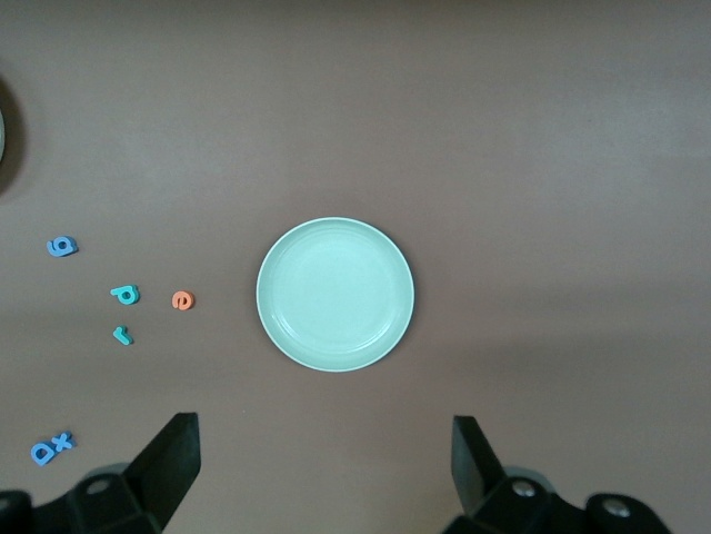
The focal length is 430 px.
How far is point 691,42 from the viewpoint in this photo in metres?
0.510

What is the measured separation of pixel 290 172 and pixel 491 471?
19.00 inches

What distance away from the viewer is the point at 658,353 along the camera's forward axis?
56.3 centimetres

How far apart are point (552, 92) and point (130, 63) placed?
20.71 inches

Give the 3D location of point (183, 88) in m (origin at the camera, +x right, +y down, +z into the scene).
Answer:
(-0.219, -0.227, 0.537)

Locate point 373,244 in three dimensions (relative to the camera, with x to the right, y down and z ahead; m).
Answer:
(0.020, -0.031, 0.548)

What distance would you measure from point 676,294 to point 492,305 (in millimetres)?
236

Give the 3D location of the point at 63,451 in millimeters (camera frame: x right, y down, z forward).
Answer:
(-424, 263, 614)

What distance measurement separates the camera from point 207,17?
0.525 meters

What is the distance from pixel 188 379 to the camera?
1.942 feet

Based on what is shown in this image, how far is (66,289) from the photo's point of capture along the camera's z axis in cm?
57.9

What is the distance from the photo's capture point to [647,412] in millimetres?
574

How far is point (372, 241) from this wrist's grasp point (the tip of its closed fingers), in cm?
39.5

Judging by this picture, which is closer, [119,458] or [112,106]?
[112,106]

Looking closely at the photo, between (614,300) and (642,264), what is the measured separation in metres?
0.058

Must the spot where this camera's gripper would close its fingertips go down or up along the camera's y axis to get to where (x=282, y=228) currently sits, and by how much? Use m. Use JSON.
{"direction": "up", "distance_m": 0.112}

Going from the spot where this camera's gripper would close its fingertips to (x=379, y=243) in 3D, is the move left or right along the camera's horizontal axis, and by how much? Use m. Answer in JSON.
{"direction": "right", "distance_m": 0.037}

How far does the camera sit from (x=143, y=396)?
0.598 m

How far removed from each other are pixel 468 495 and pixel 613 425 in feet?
1.870

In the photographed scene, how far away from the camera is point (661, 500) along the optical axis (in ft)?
1.932

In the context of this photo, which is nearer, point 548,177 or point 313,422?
point 548,177

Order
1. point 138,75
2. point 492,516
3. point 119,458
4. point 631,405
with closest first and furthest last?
point 492,516
point 138,75
point 631,405
point 119,458

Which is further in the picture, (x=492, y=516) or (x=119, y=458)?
(x=119, y=458)

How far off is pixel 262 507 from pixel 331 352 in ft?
0.854

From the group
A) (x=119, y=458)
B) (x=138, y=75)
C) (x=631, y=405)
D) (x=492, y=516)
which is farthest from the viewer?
(x=119, y=458)

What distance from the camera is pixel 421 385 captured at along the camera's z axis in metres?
0.580

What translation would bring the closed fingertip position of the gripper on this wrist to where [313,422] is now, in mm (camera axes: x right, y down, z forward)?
(-51, 152, 430)
